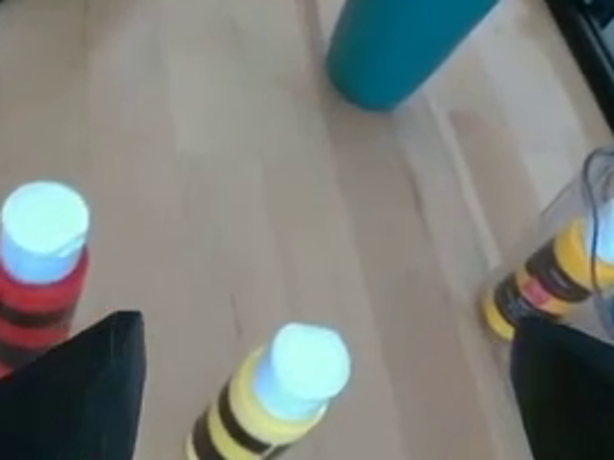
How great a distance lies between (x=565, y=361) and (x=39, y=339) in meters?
0.22

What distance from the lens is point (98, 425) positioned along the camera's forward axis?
0.08 m

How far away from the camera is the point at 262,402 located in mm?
242

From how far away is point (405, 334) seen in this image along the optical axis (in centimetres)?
37.9

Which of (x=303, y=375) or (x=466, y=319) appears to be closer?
(x=303, y=375)

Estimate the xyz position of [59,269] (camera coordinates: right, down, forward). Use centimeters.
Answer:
(-8.0, 1.3, 23.2)

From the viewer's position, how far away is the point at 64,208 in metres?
0.23

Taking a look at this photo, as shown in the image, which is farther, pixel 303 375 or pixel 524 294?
pixel 524 294

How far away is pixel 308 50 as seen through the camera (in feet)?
1.56

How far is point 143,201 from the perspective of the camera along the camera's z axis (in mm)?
363

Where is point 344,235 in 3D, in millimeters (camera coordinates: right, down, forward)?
(19, 3, 400)

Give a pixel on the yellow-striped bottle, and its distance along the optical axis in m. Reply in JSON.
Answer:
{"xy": [269, 409], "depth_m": 0.242}

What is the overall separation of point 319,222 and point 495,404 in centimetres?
13.0

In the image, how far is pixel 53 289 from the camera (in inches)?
9.35

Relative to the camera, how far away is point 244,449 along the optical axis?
0.26 meters

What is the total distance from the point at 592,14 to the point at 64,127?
18.06 inches

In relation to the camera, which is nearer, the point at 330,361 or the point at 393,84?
the point at 330,361

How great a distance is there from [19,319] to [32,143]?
13.6 cm
